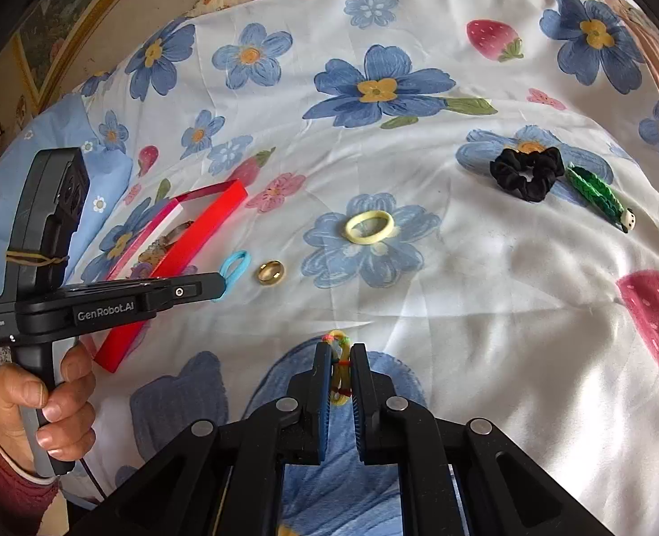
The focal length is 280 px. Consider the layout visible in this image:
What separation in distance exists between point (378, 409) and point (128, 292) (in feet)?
0.396

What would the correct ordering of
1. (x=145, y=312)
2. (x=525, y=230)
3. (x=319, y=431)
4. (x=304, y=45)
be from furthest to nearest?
(x=304, y=45) > (x=525, y=230) > (x=145, y=312) > (x=319, y=431)

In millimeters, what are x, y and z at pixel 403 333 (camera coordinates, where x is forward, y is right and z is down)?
(148, 41, 37)

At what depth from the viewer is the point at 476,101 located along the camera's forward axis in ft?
1.083

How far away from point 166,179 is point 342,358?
63.8 centimetres

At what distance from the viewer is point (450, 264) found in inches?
6.66

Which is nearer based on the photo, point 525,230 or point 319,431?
point 319,431

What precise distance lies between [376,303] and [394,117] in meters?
0.330

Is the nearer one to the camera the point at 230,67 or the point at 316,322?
the point at 316,322

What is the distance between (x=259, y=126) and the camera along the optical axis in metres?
0.511

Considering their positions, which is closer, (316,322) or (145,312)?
(145,312)

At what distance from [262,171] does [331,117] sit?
0.167 m

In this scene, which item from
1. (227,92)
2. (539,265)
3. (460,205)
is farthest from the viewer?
(227,92)

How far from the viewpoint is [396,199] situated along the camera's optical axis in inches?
9.25

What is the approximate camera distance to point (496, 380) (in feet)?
0.355

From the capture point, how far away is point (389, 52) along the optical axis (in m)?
0.417

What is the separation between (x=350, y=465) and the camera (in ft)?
0.331

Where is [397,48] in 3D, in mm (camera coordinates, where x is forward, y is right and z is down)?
(409, 130, -441)

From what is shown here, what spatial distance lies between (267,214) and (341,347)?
0.210m

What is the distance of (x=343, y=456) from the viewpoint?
0.345ft

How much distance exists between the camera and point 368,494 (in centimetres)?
8.7

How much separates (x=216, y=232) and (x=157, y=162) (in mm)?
533

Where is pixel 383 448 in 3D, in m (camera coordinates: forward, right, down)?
(0.059, 0.014, 0.046)
